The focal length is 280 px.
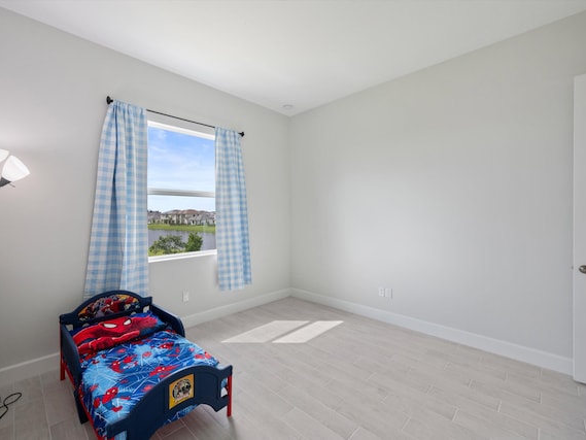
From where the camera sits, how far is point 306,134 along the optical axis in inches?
165

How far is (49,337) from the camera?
2236 millimetres

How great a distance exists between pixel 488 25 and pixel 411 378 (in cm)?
294

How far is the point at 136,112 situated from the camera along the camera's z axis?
8.81 ft

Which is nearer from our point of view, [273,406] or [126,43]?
[273,406]

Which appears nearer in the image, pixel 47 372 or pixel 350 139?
pixel 47 372

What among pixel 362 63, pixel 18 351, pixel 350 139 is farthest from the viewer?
pixel 350 139

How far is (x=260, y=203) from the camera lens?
397 centimetres

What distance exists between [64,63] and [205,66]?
1.22 metres

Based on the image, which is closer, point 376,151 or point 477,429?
point 477,429

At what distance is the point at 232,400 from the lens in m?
1.98

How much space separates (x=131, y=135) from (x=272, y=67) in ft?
5.22

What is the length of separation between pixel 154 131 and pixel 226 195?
3.43 ft

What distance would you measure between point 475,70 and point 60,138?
149 inches

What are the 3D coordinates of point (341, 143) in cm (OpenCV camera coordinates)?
(64, -102, 380)

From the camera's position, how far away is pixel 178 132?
319cm

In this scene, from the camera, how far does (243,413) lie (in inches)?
72.9

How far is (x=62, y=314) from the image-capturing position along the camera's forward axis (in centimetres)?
221

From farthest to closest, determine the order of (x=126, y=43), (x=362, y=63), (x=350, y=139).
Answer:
1. (x=350, y=139)
2. (x=362, y=63)
3. (x=126, y=43)

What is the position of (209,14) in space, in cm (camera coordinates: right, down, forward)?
(-66, -160, 217)

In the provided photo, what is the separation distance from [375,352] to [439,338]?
0.79 meters

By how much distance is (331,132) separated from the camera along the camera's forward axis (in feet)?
12.8

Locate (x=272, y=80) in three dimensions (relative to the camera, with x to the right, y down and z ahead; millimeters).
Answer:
(-247, -1613, 3265)
